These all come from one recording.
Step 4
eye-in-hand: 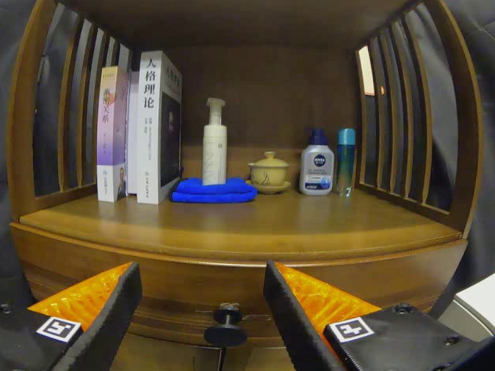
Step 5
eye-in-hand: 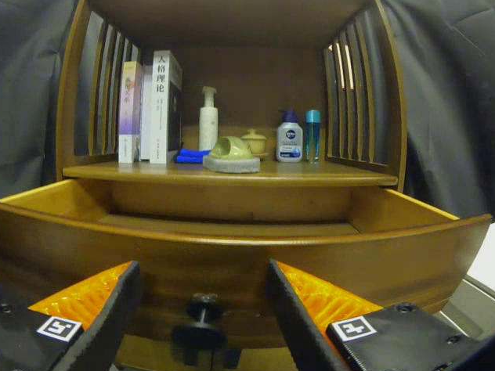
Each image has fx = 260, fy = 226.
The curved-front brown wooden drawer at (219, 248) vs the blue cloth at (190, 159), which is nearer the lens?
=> The curved-front brown wooden drawer.
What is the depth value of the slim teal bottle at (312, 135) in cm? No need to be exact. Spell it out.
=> Fifty-nine centimetres.
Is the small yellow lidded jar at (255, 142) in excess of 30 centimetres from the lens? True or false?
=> True.
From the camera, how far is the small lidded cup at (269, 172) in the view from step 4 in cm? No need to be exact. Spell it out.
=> Forty-six centimetres.
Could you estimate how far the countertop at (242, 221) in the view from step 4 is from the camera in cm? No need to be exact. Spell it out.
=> Thirty-one centimetres.
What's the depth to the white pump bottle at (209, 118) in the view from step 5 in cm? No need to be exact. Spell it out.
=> Fifty-six centimetres.
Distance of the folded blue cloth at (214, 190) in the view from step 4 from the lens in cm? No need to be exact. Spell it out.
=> Forty centimetres.
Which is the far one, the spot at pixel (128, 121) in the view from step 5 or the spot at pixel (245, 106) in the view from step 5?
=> The spot at pixel (245, 106) in the view from step 5.
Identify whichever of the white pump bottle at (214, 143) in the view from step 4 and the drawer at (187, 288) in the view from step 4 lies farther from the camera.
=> The white pump bottle.
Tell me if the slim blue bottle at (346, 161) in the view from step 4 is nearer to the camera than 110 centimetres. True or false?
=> True.
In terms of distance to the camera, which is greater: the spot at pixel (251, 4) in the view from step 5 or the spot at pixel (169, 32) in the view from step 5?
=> The spot at pixel (169, 32) in the view from step 5.
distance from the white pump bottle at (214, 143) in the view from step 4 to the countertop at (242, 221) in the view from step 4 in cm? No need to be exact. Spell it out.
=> Nineteen centimetres.
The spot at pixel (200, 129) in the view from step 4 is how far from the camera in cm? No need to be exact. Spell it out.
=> Fifty-three centimetres.
